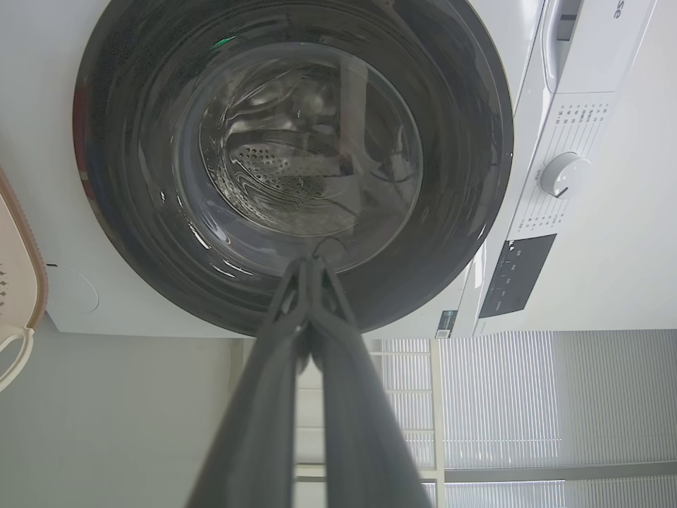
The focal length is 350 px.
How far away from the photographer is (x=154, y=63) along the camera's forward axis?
32.1 centimetres

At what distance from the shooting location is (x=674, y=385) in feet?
5.405

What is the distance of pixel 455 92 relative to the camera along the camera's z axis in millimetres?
348

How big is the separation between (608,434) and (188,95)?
2326mm

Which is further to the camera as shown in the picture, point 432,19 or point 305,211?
point 305,211

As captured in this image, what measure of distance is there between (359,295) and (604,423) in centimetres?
199.3

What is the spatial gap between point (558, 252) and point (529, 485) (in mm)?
1795

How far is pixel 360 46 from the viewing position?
0.344m

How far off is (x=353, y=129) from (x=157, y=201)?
25.6 centimetres

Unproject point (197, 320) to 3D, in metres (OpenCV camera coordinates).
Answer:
(-0.238, 0.113, 0.574)

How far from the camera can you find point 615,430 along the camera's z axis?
1.744 m

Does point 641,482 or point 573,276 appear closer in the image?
point 573,276

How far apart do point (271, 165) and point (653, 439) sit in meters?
2.250

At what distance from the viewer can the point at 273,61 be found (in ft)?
1.223

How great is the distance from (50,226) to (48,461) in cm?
46.6

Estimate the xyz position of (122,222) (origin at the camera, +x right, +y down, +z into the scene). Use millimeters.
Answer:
(-264, -38, 405)

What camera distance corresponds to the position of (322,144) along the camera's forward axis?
0.451 metres

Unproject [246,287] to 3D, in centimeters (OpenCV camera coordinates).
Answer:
(-13.3, 4.9, 49.4)

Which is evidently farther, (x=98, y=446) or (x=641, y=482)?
(x=641, y=482)

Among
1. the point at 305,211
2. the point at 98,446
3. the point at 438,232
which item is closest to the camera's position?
the point at 438,232

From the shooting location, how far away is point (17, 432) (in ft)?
1.761

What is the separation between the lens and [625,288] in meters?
0.604

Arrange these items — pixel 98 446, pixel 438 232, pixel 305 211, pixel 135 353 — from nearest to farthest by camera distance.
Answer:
pixel 438 232 < pixel 305 211 < pixel 98 446 < pixel 135 353
